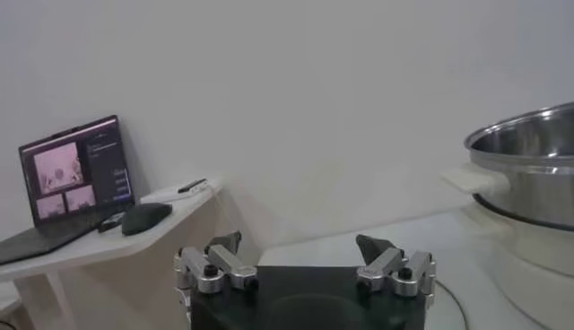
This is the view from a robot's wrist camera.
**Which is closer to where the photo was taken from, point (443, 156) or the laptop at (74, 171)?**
point (443, 156)

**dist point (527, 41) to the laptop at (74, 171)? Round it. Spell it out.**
one hundred fourteen centimetres

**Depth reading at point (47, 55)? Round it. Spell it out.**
eighty centimetres

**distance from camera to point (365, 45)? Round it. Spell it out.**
sixty-four centimetres

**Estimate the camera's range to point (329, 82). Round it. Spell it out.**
sixty-seven centimetres

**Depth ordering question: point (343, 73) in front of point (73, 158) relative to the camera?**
yes

